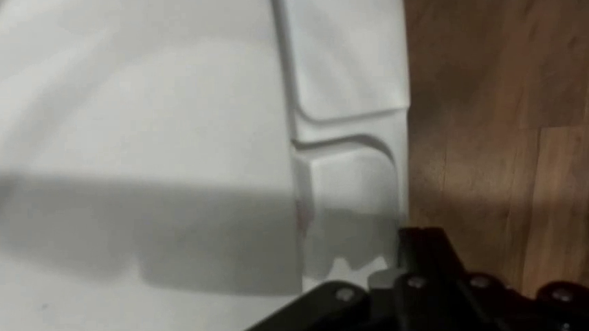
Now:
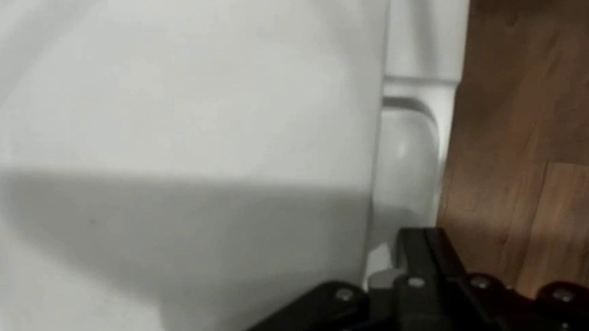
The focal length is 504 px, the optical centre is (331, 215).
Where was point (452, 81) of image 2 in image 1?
[398, 108]
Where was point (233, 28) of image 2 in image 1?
[148, 112]
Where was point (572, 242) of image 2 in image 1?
[575, 205]
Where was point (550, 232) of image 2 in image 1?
[552, 198]
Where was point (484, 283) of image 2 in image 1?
on the gripper
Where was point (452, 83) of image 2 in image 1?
[398, 109]
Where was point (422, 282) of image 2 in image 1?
on the gripper
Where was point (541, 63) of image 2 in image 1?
[519, 30]
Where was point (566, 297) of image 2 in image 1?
on the gripper
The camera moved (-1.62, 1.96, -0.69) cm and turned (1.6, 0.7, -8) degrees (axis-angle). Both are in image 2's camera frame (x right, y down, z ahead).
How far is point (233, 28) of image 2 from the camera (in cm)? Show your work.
Same point in image 1: (148, 112)
Lens distortion: small
Without the rotation = (148, 112) rotated by (-1.6, -0.7, 8) degrees = (157, 101)
Disparity in x = 157 - 233 = -76 px
Pixels from centre = 157 - 331 = -174 px
Depth = (focal length · move right - pixels from centre · move ahead) / disparity = (504 · (-1.62) - (-174) · (-0.69)) / (-76) = (-816.48 - 120.06) / (-76) = -936.54 / (-76) = 12.3 cm
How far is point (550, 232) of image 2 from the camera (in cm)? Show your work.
Same point in image 1: (552, 198)
Lens distortion: small
Without the rotation = (552, 198) rotated by (-1.6, -0.7, 8) degrees = (544, 242)
Disparity in y = 242 - 232 = 10 px
Pixels from centre = 242 - 215 = 27 px
Depth = (focal length · move down - pixels from centre · move ahead) / disparity = (504 · 1.96 - 27 · (-0.69)) / 10 = (987.84 - (-18.63)) / 10 = 1006.47 / 10 = 100.6 cm
